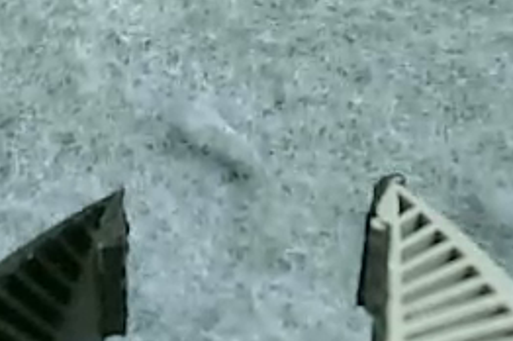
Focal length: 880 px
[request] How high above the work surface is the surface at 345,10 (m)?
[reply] Around 0.000 m.
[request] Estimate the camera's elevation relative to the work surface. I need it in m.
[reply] Around 0.157 m.
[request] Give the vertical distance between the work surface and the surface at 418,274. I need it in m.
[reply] Around 0.047 m.
